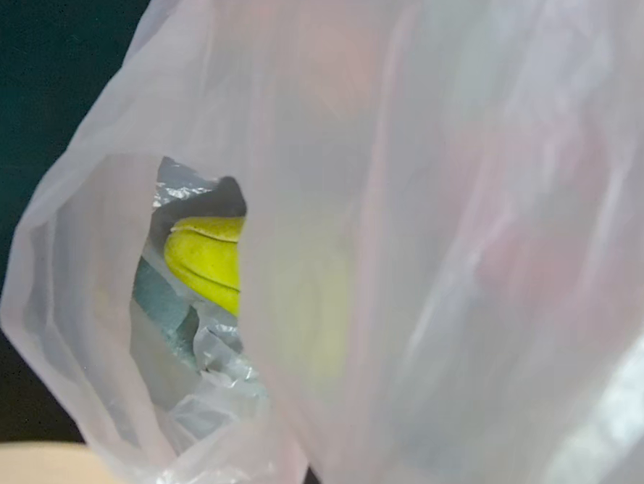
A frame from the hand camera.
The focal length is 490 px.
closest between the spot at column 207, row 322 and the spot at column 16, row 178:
the spot at column 16, row 178
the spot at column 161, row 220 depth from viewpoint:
20 centimeters
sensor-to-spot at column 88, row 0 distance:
18 centimeters
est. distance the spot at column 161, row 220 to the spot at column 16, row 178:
5 centimeters
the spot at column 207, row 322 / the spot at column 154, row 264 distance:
3 centimeters
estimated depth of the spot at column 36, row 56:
17 centimeters
